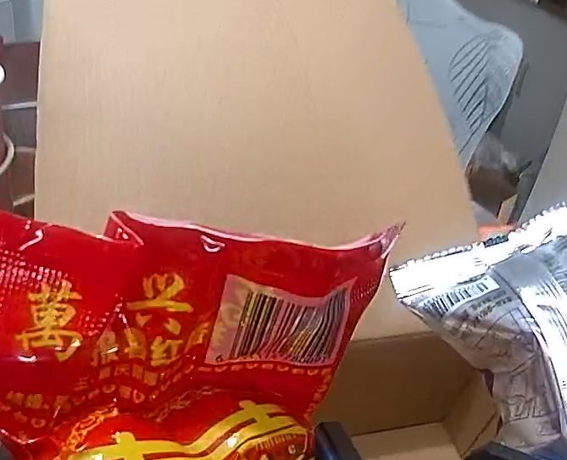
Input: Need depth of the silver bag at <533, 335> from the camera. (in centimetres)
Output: ~11.9cm.
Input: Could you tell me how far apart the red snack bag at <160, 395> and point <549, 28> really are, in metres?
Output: ~2.128m.
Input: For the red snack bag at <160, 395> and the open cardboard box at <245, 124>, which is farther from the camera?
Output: The open cardboard box.
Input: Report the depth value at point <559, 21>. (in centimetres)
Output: ~167.0cm.
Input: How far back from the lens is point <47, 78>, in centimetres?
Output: ~23.4cm.
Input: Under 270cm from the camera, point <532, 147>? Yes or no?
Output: Yes.
